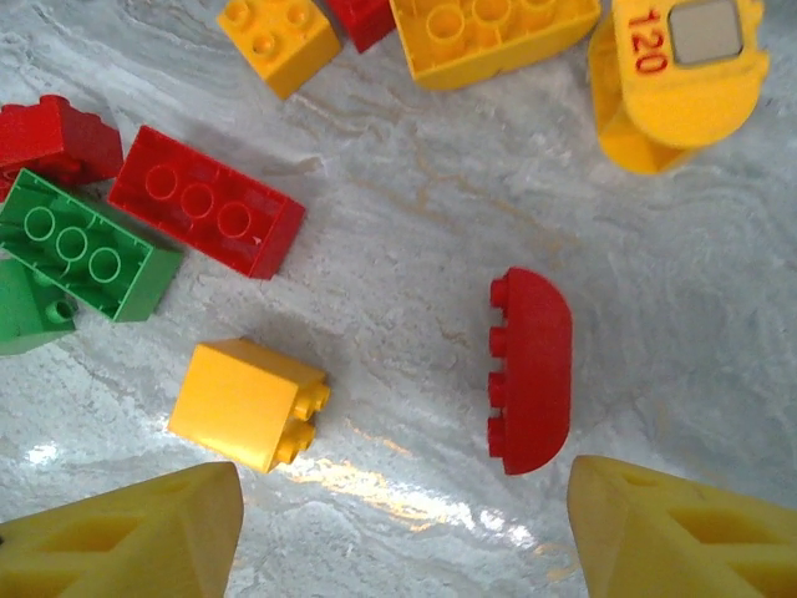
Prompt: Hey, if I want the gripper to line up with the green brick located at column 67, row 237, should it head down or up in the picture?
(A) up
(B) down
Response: A

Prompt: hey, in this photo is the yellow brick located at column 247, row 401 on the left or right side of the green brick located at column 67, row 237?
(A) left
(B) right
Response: B

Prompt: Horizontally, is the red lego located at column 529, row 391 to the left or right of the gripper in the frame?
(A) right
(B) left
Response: A

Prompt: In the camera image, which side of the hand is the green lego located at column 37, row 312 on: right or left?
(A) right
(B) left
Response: B

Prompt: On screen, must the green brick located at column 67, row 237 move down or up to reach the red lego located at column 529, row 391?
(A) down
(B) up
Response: A

